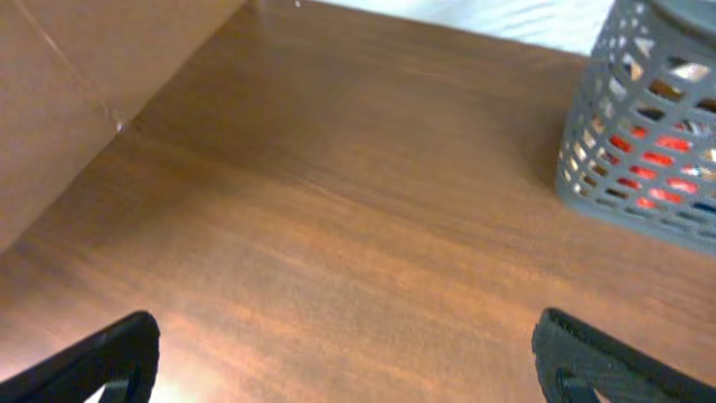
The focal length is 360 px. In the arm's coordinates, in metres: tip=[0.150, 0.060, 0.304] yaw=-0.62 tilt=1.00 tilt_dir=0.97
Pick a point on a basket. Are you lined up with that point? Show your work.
Basket: at (638, 151)
Spot straight below the gripper: (368, 396)
Offset right in the picture ≈ 0.253 m
Offset up in the picture ≈ 0.192 m
Picture right, in the arm's axes = (cos(yaw), sin(yaw)) = (cos(-0.62), sin(-0.62)) = (0.814, -0.581)
Picture up, in the arm's axes = (-sin(yaw), cos(yaw)) = (0.581, 0.814)
Move = offset right × picture right + offset up × picture up = 0.253 × (0.814, -0.581) + 0.192 × (0.581, 0.814) = (0.317, 0.009) m
Goal = tip + move = (0.150, 0.060) + (0.317, 0.009) = (0.467, 0.069) m
Length of the move = √(0.317² + 0.009²) = 0.317 m
Lined up (within 0.02 m)? 0.317 ≥ 0.02, so no
